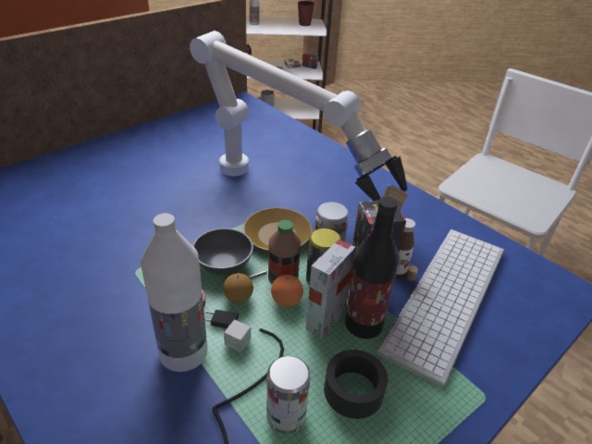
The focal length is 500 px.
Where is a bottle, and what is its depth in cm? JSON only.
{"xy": [175, 296], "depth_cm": 77.3}
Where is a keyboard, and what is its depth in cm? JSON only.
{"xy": [442, 308], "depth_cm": 101.6}
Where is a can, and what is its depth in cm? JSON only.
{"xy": [287, 394], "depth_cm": 73.8}
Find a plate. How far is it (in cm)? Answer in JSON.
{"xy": [268, 225], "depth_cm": 122.0}
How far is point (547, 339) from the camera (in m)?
0.989
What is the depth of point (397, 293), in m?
1.069
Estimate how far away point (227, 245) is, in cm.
114.2
